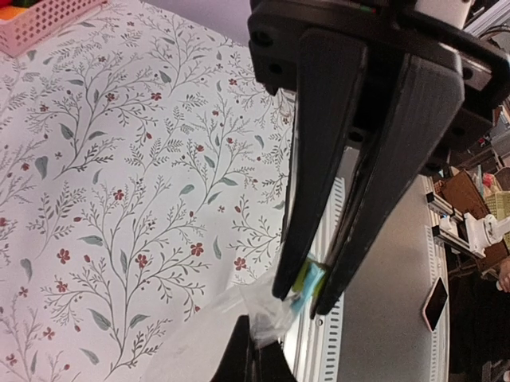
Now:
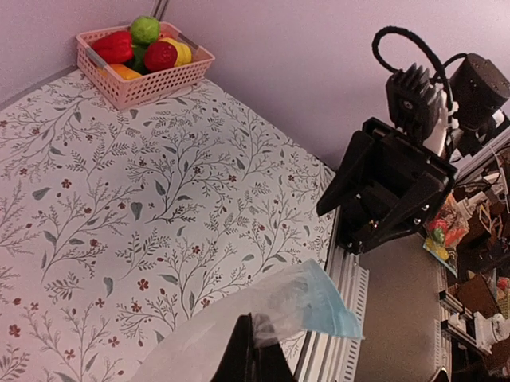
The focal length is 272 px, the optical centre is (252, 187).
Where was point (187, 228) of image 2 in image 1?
[104, 170]
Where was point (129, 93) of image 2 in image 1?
[18, 34]
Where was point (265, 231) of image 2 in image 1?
[205, 152]
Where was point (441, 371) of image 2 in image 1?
[438, 282]
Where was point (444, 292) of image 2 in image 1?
[431, 194]
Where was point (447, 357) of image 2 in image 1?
[442, 266]
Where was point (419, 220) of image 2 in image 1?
moved
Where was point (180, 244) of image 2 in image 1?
[98, 194]
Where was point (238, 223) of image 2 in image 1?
[168, 148]
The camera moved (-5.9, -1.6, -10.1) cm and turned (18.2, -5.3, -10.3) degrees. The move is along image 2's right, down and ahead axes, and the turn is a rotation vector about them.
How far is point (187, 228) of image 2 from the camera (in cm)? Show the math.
In image 1: (104, 170)
Lens distortion: too large to triangulate
Depth by eye ≈ 43.2 cm
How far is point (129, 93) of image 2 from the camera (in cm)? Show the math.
In image 1: (18, 34)
Lens distortion: too large to triangulate
Depth by eye ≈ 47.4 cm
